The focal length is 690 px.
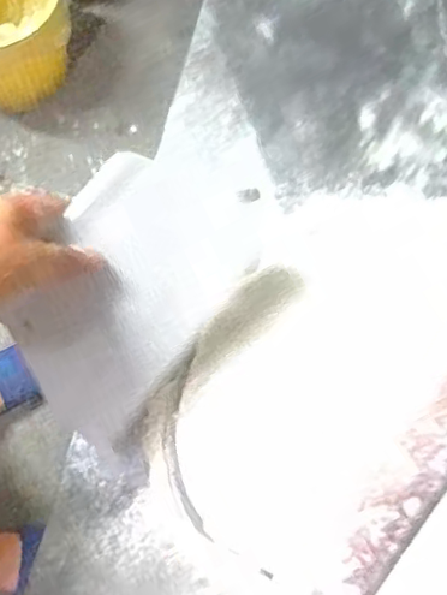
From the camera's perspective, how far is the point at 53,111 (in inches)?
57.72

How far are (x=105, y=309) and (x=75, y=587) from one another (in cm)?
19.2

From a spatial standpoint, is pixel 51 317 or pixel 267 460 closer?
pixel 51 317

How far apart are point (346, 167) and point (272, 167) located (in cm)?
6.2

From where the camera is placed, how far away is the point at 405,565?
53.3 centimetres

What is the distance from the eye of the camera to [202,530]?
51.6 cm

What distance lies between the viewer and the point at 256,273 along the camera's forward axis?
1.790ft

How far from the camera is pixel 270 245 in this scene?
1.824 ft

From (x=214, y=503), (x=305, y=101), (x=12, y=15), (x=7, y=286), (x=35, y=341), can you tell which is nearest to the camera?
(x=7, y=286)

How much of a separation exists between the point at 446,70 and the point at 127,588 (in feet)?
1.595

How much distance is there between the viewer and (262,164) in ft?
1.883

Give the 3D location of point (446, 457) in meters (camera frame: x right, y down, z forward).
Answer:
(0.105, 0.074, 0.359)

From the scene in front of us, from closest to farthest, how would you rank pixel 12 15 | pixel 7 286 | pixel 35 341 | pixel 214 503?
1. pixel 7 286
2. pixel 35 341
3. pixel 214 503
4. pixel 12 15

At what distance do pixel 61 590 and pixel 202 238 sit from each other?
0.877 feet

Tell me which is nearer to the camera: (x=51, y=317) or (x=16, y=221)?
(x=16, y=221)

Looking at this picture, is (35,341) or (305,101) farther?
(305,101)

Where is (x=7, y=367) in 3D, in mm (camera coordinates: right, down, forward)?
(-393, 125, 1261)

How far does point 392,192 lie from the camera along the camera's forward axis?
575 mm

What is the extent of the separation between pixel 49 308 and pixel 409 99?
0.356 meters

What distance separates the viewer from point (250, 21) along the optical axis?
60.1 centimetres

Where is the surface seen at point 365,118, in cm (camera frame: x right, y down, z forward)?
(12.1, -15.3, 59.0)

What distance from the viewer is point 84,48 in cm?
147.3

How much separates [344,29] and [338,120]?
0.304 ft
